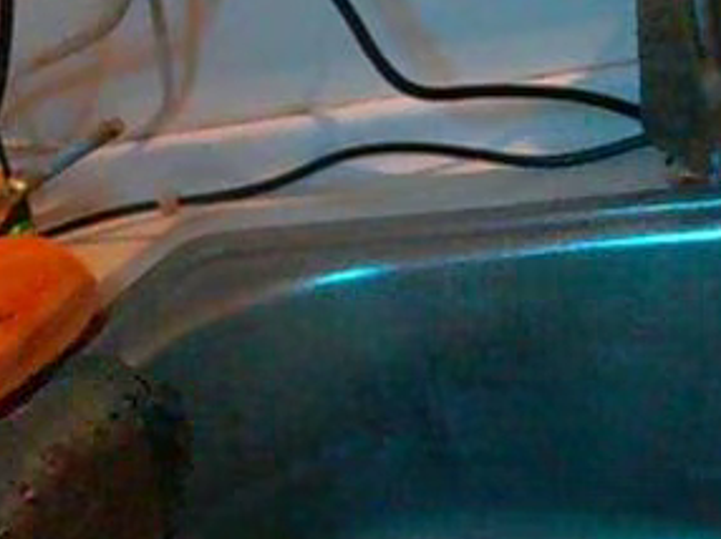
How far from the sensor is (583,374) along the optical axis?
41.9cm

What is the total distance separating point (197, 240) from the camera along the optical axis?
0.51 metres

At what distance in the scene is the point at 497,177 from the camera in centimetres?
47.7

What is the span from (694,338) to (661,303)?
0.75 inches

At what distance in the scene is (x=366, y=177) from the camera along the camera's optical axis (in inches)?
20.37

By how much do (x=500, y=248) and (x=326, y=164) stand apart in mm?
140

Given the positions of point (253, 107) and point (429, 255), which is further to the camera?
point (253, 107)

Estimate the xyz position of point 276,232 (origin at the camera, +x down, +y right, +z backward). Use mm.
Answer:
(-17, -40, -492)

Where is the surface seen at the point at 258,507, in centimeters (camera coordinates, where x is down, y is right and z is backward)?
(10.5, -4.4, -44.4)

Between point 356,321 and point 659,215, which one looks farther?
point 356,321

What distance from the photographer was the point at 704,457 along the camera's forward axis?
1.345 feet

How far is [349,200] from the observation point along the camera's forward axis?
1.650ft

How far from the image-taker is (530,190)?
455 mm

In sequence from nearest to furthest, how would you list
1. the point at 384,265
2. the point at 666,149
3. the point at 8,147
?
1. the point at 666,149
2. the point at 384,265
3. the point at 8,147

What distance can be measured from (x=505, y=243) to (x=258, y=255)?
0.12 m

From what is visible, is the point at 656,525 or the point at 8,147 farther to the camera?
the point at 8,147

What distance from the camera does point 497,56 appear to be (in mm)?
474

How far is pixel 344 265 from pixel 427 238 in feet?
0.12

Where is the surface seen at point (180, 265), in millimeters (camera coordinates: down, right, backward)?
(-1, -84, -485)

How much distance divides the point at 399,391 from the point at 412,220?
0.08 meters

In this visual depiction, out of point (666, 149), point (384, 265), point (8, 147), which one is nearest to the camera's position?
point (666, 149)

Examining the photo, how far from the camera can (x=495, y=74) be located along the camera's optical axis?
1.572 feet

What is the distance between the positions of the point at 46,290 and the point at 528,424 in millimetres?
226
